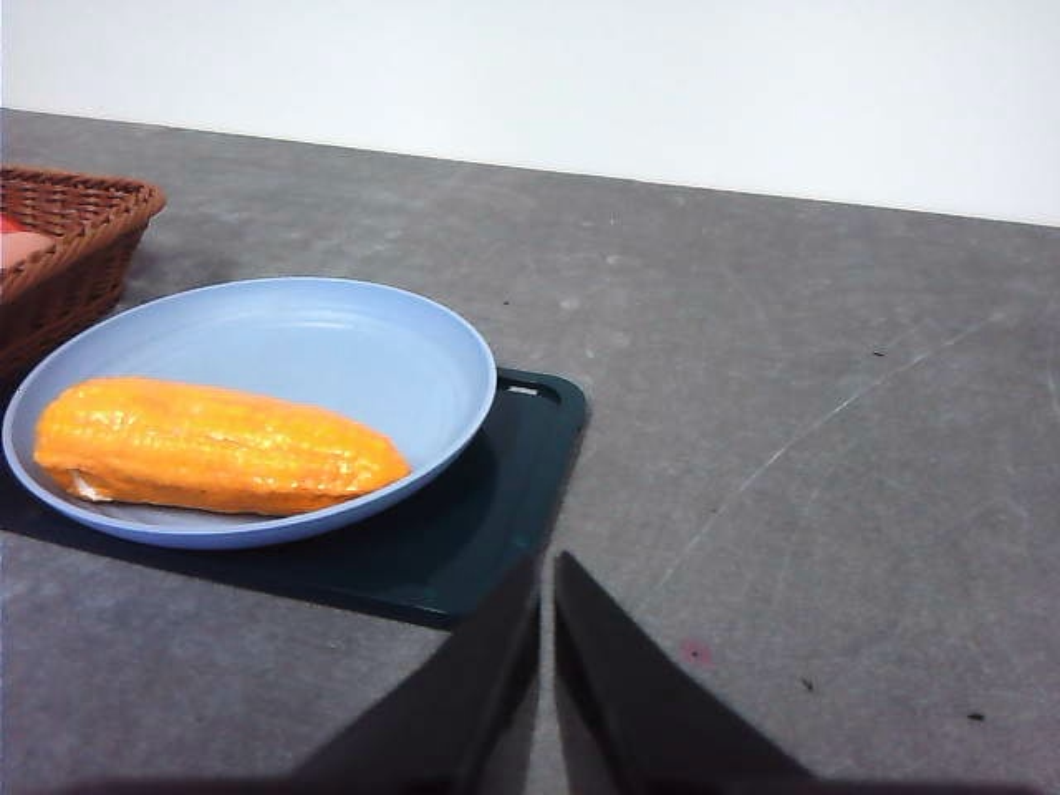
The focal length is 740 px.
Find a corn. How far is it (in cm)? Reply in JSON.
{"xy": [126, 439], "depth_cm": 26.3}
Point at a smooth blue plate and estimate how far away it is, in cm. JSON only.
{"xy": [381, 355], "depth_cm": 38.0}
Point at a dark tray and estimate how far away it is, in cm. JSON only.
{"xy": [421, 562], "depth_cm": 27.7}
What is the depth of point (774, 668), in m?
0.249
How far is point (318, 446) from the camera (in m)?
0.269
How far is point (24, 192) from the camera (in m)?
0.438
